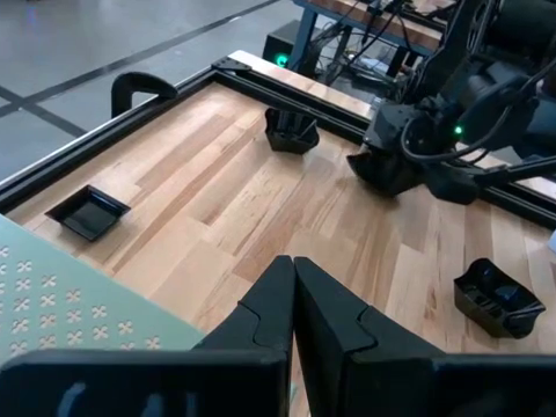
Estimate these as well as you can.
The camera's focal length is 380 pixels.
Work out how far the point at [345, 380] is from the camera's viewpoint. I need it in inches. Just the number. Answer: 2.5
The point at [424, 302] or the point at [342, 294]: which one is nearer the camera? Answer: point at [342, 294]
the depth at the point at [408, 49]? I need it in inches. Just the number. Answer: 59.4
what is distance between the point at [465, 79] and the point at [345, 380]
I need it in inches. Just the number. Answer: 17.3
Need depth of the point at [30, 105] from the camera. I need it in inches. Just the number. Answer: 74.5
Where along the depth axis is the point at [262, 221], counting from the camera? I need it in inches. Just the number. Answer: 18.7
